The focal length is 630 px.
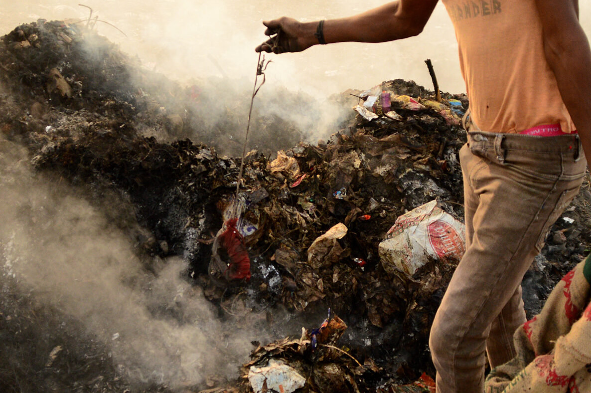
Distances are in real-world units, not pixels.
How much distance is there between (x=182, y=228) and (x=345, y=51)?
572cm

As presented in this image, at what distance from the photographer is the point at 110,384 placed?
2.91 m

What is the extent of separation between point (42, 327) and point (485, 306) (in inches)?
83.4

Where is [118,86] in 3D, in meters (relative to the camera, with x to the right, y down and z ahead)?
(-1.23, -0.78, 4.32)

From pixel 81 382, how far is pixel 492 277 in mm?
1965

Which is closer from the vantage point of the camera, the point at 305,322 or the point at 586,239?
the point at 305,322

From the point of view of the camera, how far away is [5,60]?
3813mm

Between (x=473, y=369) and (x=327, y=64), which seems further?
(x=327, y=64)

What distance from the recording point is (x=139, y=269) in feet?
10.9

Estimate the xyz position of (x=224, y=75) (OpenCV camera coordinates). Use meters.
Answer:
(-0.56, -0.96, 4.86)

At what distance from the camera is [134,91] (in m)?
4.38

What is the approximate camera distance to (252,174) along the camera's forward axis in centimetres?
370

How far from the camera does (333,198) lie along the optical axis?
3.66 m

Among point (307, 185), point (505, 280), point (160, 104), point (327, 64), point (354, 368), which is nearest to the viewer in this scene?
point (505, 280)

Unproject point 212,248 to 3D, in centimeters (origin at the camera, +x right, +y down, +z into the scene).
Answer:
(-45, 27, 340)

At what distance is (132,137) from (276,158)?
893mm

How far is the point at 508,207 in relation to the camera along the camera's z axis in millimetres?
1802

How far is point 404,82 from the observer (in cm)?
457

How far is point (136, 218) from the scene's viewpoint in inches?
136

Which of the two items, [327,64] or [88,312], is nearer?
[88,312]

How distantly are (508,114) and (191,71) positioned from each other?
5083mm

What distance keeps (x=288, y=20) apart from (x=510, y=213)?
1.12 metres

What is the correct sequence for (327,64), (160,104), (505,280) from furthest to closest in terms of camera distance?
(327,64) → (160,104) → (505,280)
